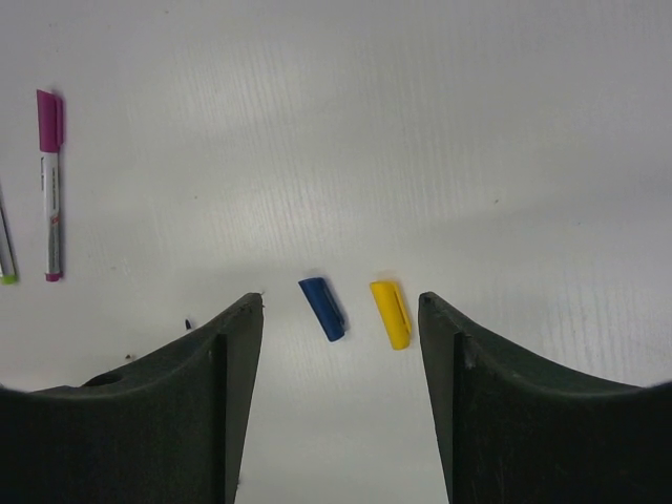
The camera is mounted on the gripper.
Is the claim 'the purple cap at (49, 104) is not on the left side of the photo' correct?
No.
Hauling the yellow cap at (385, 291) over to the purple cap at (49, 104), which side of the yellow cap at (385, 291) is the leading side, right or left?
Left.
